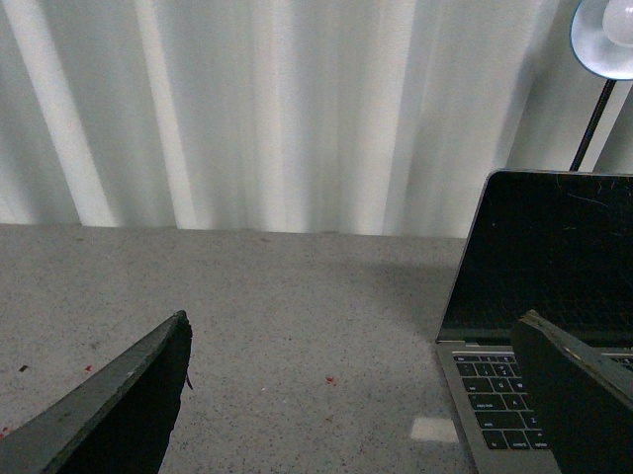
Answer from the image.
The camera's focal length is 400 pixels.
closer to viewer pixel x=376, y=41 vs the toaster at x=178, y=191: no toaster visible
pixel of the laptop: x=534, y=296
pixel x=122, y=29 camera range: 20 in
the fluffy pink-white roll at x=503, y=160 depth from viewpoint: can't see any fluffy pink-white roll
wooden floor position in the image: no wooden floor in this image
